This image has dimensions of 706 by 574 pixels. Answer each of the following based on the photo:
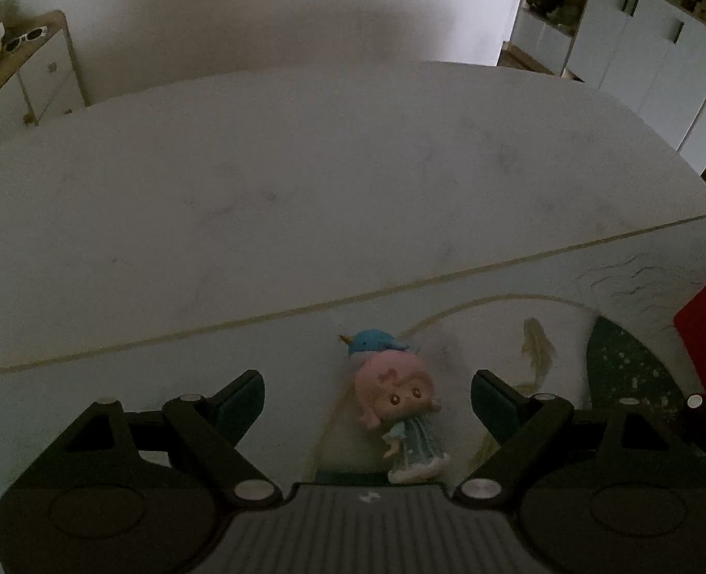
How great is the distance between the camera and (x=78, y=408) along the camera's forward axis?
0.512ft

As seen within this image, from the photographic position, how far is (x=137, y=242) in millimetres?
218

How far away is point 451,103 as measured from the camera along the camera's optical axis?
0.34m

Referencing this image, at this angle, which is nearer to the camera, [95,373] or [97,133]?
[95,373]

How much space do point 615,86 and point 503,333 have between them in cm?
234.3

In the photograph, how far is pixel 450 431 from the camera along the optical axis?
6.62 inches

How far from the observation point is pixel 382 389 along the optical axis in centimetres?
15.4

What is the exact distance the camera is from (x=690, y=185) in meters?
0.32

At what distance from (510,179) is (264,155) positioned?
0.19 metres

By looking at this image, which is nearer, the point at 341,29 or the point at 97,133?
the point at 97,133

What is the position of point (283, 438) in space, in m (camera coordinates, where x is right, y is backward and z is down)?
(-0.031, -0.162, 0.067)

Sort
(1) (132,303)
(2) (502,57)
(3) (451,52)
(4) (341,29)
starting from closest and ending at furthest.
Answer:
1. (1) (132,303)
2. (4) (341,29)
3. (3) (451,52)
4. (2) (502,57)

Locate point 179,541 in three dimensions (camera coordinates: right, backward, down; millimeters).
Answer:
(-26, -44, 38)

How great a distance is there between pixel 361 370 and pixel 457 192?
0.16 m

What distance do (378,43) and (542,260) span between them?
0.99m

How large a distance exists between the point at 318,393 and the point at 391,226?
11.5 centimetres

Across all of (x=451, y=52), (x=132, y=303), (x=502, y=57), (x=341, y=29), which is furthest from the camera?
(x=502, y=57)

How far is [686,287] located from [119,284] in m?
0.41

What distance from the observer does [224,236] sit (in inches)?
8.85

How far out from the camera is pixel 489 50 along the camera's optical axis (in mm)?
1040

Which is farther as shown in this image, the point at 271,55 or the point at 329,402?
the point at 271,55

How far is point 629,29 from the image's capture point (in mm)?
1347

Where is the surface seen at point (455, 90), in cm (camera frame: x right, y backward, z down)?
(10.5, -35.3, -20.4)
